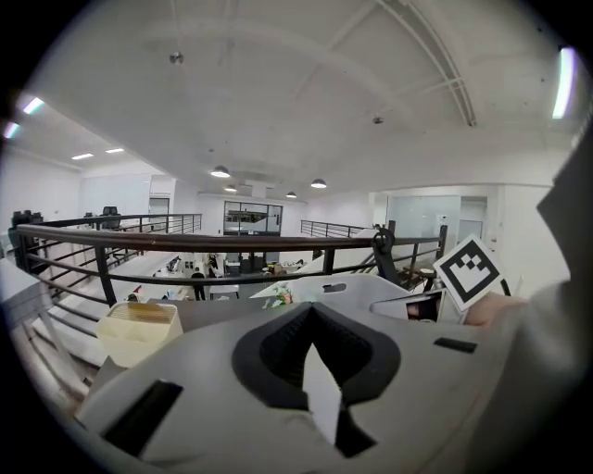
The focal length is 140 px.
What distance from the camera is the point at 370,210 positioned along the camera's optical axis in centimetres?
401.8

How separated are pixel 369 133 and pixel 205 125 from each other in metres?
3.95

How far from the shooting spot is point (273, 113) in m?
2.45

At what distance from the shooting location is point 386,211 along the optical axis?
418.5 cm

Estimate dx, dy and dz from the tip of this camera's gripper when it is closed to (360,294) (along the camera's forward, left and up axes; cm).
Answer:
(25.9, -15.0, -12.1)

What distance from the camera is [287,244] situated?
679 mm

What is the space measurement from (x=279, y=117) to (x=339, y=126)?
1.40 metres

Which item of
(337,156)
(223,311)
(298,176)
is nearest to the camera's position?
(223,311)

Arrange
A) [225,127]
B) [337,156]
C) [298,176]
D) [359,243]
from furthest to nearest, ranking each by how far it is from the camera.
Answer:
1. [298,176]
2. [337,156]
3. [225,127]
4. [359,243]

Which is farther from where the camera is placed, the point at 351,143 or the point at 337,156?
the point at 337,156

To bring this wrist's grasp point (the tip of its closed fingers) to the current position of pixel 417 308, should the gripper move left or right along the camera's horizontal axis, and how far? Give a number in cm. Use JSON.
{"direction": "right", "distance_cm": 13.5}

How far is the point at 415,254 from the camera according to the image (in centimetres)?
142.7

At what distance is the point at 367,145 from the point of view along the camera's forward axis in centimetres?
326.6

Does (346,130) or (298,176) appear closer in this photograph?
(346,130)

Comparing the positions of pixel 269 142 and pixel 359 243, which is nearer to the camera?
pixel 359 243

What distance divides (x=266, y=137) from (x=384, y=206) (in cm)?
412.4

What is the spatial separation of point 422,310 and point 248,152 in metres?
5.08

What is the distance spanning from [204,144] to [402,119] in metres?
5.01

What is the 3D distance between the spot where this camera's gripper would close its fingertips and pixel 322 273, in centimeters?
77.1

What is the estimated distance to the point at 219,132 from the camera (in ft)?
9.06

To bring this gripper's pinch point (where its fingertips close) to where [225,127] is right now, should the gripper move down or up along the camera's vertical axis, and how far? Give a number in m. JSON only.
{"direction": "up", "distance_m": 2.693}

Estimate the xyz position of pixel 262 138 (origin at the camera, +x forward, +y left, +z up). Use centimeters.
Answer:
(332.3, 120.1, 266.9)

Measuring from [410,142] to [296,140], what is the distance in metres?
2.92

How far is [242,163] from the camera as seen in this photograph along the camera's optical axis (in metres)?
4.53

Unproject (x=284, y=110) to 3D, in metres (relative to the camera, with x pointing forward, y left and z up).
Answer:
(2.384, 0.453, 2.657)

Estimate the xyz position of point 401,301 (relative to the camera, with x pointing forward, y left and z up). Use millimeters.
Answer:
(154, -127, -89)

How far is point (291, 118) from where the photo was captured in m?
2.64
